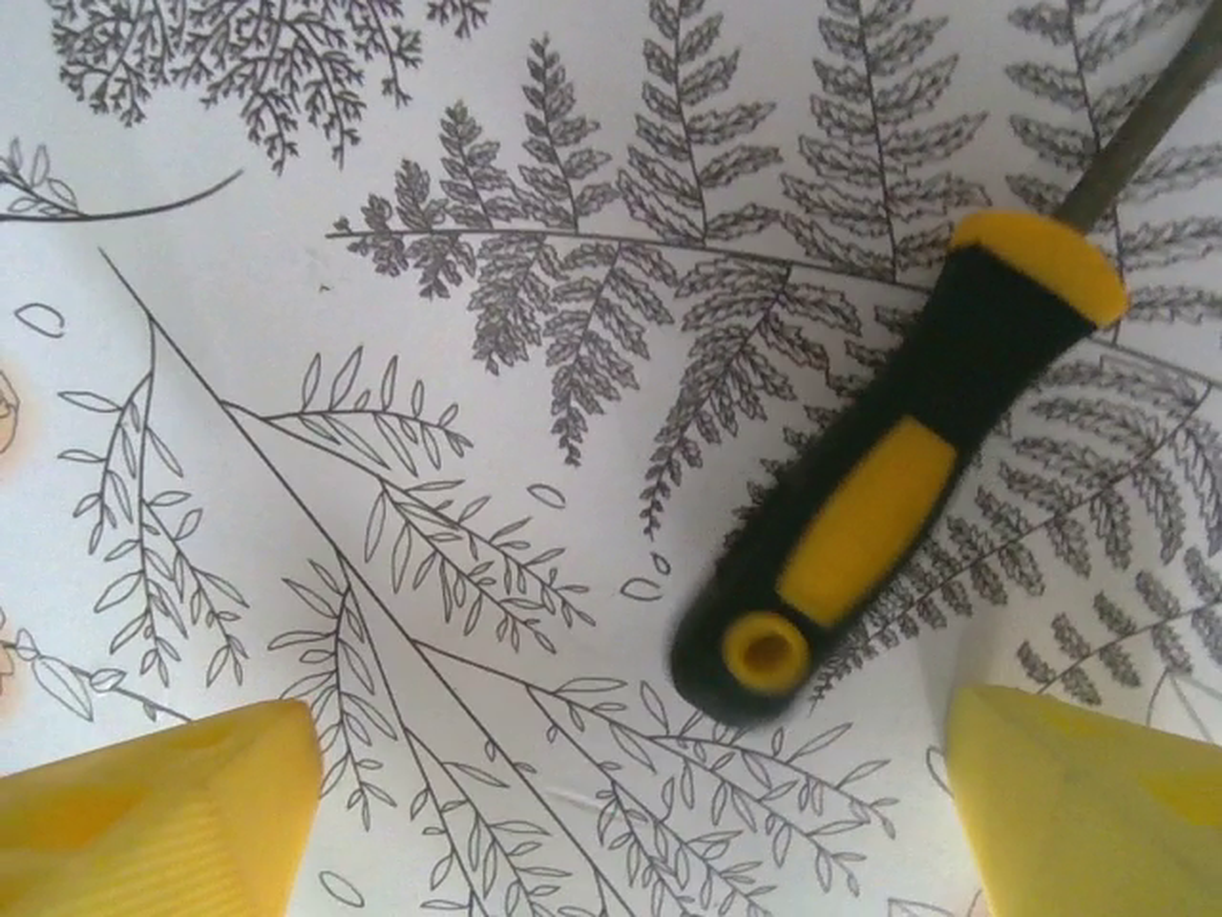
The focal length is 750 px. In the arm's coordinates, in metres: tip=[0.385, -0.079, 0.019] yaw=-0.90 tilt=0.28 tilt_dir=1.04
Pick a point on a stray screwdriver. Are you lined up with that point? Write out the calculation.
Stray screwdriver: at (1024, 287)
Where the gripper would land: (635, 712)
Gap right in the image ≈ 0.044 m
Gap up in the image ≈ 0.053 m
Image right, in the arm's axes = (cos(yaw), sin(yaw)) = (cos(-0.90), sin(-0.90)) = (0.622, -0.783)
Image up, in the arm's axes = (-sin(yaw), cos(yaw)) = (0.783, 0.622)
Move = gap right × image right + gap up × image up = 0.044 × (0.622, -0.783) + 0.053 × (0.783, 0.622) = (0.069, -0.001) m
Goal = tip + move = (0.385, -0.079) + (0.069, -0.001) = (0.454, -0.080) m
Distance to move = √(0.069² + (-0.001)²) = 0.069 m
Lined up (within 0.02 m)? 0.069 ≥ 0.02, so no
